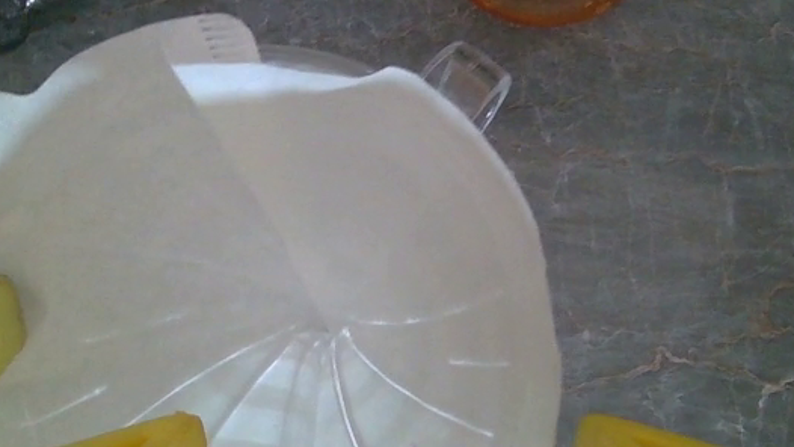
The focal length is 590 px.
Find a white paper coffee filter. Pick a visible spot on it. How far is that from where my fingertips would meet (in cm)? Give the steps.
Where the fingertips would meet: at (390, 443), depth ~ 9.3 cm
White paper coffee filter: at (201, 212), depth ~ 12.1 cm
Forward = object depth - fingertip depth = 12.1 - 9.3 = 2.8 cm
Right of the fingertips ~ -3.9 cm
Down from the fingertips ~ -3.7 cm
Straight-line distance = sqrt(forward**2 + right**2 + down**2) = sqrt(2.8**2 + (-3.9)**2 + (-3.7)**2) = 6.1 cm
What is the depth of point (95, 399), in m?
0.121
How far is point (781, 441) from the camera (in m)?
0.255
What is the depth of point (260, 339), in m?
0.148
